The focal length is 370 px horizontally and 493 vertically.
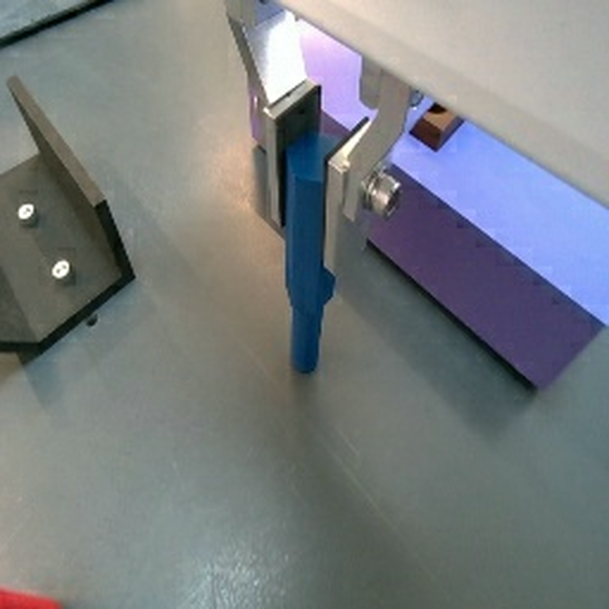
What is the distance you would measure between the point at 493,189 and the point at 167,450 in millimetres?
193

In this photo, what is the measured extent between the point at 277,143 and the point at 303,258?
3.5 centimetres

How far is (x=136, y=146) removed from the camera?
0.930ft

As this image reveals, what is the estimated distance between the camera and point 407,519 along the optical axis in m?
0.170

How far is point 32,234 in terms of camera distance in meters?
0.234

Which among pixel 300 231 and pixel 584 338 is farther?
pixel 584 338

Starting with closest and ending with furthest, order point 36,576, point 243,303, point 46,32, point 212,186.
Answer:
1. point 36,576
2. point 243,303
3. point 212,186
4. point 46,32

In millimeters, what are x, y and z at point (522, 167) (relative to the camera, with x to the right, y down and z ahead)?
(122, -55, 199)

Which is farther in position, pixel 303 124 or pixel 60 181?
pixel 60 181

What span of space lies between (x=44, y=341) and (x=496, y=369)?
249 mm

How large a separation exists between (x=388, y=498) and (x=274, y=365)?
77 mm

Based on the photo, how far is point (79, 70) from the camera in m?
0.328

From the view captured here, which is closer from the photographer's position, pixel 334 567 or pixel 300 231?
pixel 300 231

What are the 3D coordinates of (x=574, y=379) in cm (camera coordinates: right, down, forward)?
(15.3, 3.1, 20.3)

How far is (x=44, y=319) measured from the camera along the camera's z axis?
0.206 metres

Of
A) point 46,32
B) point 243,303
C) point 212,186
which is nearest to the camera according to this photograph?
point 243,303

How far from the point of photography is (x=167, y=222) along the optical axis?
0.249m

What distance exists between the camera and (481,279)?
0.190 m

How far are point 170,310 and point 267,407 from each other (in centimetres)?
7.5

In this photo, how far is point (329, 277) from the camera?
0.518 ft

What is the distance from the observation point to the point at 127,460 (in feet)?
0.588

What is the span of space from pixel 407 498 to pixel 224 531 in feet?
0.281

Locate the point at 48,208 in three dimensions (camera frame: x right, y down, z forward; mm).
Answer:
(-165, -48, 244)
